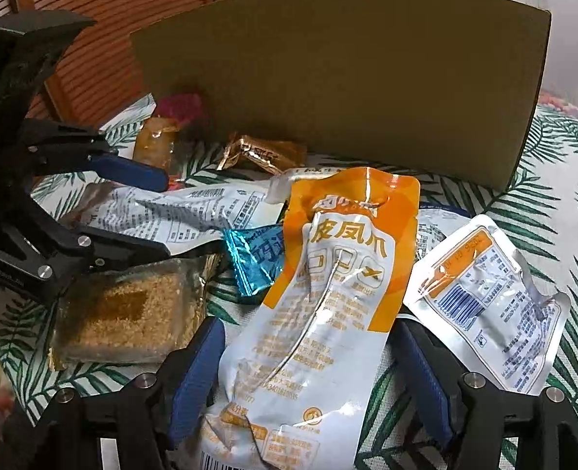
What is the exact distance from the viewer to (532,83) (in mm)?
101

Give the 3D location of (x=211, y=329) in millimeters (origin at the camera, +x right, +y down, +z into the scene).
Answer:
(-29, 35, 106)

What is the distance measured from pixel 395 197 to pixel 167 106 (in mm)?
199

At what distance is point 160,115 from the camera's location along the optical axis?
222mm

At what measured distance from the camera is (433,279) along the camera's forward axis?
0.361 ft

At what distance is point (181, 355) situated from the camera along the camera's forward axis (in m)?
0.09

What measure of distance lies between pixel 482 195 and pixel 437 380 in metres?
0.14

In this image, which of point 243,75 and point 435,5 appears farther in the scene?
point 243,75

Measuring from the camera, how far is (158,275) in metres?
0.14

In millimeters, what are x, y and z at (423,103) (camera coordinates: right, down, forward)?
(76, -76, 147)

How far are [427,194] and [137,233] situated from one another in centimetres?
17.6

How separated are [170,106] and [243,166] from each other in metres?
0.09

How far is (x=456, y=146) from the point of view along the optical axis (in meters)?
0.16

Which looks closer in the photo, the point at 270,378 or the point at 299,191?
the point at 270,378

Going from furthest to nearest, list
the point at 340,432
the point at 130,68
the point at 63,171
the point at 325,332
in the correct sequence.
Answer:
the point at 130,68, the point at 63,171, the point at 325,332, the point at 340,432

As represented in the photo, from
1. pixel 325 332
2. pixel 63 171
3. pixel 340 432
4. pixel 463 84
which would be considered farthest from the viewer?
pixel 63 171

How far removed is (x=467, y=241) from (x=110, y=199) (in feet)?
0.70

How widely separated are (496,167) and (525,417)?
0.15 meters

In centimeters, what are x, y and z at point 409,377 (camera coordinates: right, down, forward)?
(4.1, 4.9, 8.9)

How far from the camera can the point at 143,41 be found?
0.644 feet

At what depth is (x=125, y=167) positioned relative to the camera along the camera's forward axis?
181mm

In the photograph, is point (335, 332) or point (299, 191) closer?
point (335, 332)

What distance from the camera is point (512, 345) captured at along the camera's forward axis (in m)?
0.09
